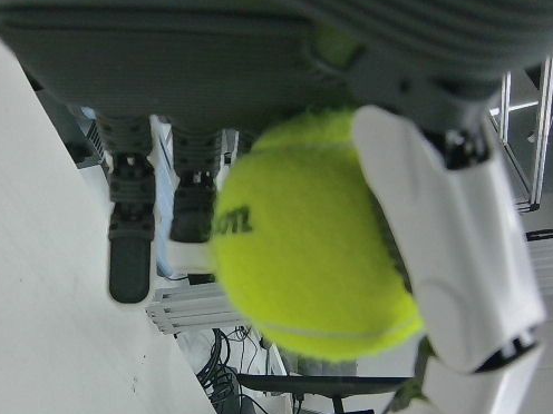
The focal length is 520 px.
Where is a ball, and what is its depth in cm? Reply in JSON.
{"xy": [303, 263], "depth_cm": 10.1}
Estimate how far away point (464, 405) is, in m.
0.088
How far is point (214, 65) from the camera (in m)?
0.084
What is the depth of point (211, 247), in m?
0.122
